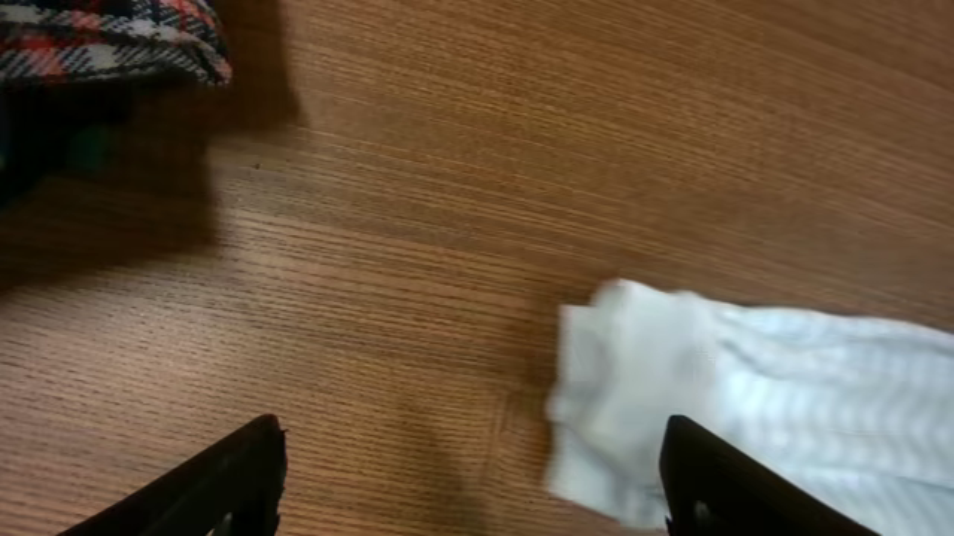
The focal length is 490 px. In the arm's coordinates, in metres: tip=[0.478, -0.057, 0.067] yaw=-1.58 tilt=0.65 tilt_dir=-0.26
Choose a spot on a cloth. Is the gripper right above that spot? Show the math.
Cloth: at (820, 387)
Spot straight below the gripper: (435, 401)
Error right in the picture ≈ 0.160 m
Error up in the picture ≈ 0.003 m
Picture right, in the arm's axes = (cos(yaw), sin(yaw)) = (cos(-1.58), sin(-1.58)) = (-0.009, -1.000)
Picture up, in the arm's axes = (-sin(yaw), cos(yaw)) = (1.000, -0.009)
Move = error right × picture right + error up × picture up = 0.160 × (-0.009, -1.000) + 0.003 × (1.000, -0.009) = (0.002, -0.160) m
New position = tip + move = (0.478, -0.057) + (0.002, -0.160) = (0.480, -0.217) m
Length of the move = √(0.002² + (-0.160)²) = 0.160 m
Lined up (within 0.02 m)? 0.160 ≥ 0.02, so no
